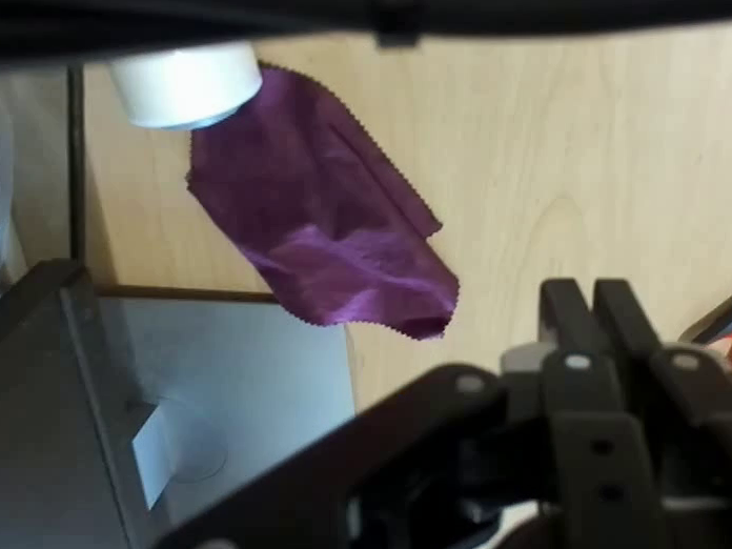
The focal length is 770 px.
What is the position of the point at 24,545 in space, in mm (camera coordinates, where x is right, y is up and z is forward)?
(-114, -91, 277)

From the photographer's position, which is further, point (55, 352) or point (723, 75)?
point (723, 75)

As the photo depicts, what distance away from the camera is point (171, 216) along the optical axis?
0.472 meters

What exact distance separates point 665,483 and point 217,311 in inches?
15.74

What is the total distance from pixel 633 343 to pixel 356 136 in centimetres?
29.2

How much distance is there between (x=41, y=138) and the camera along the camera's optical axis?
1.496ft

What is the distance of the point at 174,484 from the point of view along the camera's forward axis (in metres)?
0.596

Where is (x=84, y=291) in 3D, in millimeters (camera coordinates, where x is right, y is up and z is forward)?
(-97, -6, 283)

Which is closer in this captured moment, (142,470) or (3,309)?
(3,309)

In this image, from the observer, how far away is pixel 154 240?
0.485m

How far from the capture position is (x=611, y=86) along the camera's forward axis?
0.372m

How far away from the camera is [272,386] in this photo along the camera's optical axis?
1.727 ft

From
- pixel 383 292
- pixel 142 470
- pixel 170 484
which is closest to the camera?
pixel 383 292

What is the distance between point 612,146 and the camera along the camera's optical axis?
39.0cm

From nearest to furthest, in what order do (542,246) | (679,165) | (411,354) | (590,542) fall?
(590,542), (679,165), (542,246), (411,354)

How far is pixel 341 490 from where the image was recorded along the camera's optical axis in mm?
97

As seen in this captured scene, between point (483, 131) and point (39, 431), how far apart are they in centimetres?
24.8

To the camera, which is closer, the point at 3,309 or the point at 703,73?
the point at 3,309

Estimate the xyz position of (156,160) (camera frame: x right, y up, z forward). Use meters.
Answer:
(-0.117, 0.065, 0.452)

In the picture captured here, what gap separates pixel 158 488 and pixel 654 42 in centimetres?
43.6

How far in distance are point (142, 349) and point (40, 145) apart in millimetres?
143

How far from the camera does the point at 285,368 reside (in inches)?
20.33

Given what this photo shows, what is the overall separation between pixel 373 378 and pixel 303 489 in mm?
422
